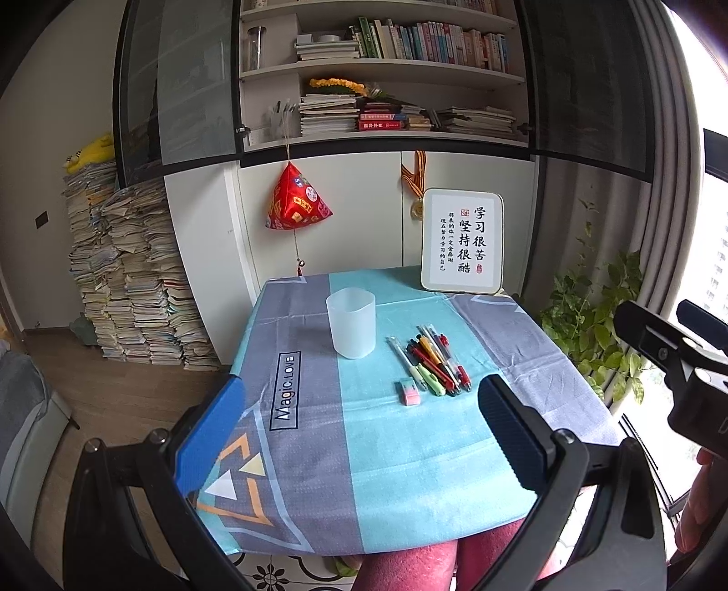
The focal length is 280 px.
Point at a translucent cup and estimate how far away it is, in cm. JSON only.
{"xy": [352, 317], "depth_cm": 40.8}
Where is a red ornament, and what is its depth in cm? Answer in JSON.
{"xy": [296, 206], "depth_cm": 69.8}
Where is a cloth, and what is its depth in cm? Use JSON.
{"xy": [324, 466], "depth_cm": 28.1}
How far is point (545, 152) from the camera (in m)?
0.718
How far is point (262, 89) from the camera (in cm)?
68.9
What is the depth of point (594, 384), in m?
0.510
